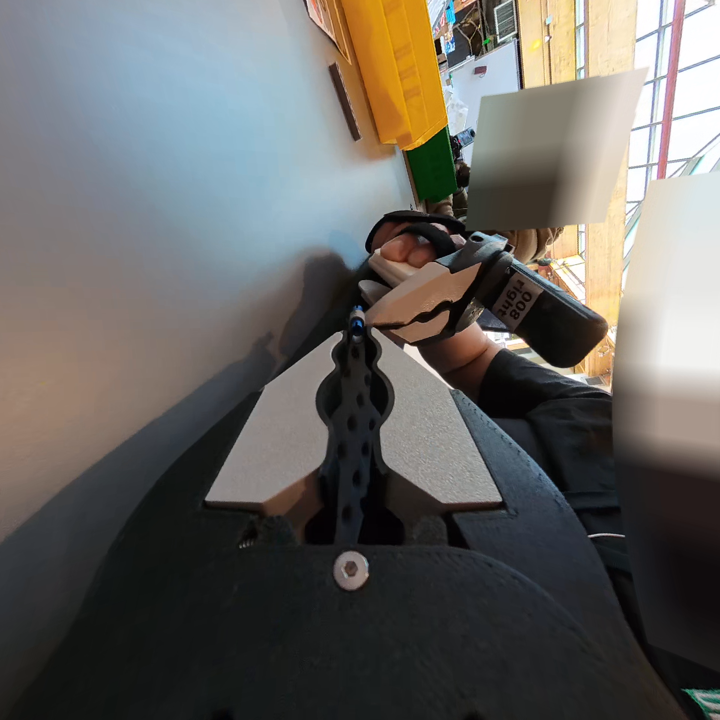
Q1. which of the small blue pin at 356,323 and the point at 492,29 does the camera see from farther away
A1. the point at 492,29

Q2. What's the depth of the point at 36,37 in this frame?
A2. 88 millimeters

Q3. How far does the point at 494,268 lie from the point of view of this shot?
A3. 217 millimeters

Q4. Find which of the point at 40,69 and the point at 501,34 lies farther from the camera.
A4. the point at 501,34

